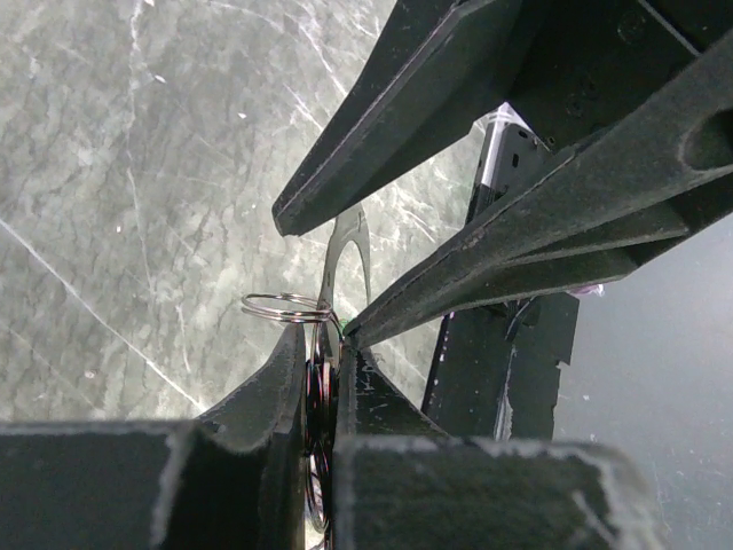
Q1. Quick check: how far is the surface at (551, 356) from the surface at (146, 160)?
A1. 366 millimeters

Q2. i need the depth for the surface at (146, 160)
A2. 355 millimeters

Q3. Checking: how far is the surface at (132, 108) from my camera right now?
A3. 364 millimeters

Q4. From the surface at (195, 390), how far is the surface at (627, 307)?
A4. 408 millimeters

